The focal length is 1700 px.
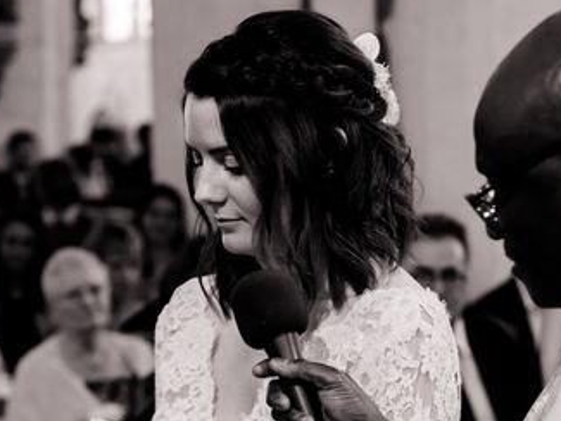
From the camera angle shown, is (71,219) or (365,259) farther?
(71,219)

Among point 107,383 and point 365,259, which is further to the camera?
point 107,383

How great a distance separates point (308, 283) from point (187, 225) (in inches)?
178

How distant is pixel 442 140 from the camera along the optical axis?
5.21 m

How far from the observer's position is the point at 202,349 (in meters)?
2.96

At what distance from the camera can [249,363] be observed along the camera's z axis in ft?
9.56

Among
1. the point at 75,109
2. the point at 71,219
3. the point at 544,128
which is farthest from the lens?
the point at 75,109

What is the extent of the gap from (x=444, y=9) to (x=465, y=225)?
0.67 m

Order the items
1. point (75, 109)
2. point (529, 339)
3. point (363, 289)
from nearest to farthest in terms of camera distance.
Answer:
point (363, 289), point (529, 339), point (75, 109)

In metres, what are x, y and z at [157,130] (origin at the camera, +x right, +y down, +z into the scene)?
(-0.49, -0.32, 6.86)

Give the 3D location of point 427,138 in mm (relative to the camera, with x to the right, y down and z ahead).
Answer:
(448, -219, 5224)

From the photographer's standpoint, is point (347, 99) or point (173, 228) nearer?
point (347, 99)

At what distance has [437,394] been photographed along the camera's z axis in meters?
2.67

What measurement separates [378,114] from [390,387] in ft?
1.61

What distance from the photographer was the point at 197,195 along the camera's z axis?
110 inches

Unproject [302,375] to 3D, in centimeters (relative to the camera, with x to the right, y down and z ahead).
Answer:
(3, 22, 225)

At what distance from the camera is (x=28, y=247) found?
8595 millimetres

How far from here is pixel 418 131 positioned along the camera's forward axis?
5.25 m

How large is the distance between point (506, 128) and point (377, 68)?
1.19m

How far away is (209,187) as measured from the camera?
2757 mm

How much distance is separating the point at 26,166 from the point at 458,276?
28.1 ft

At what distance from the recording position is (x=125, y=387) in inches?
224

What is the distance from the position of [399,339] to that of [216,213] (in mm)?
370
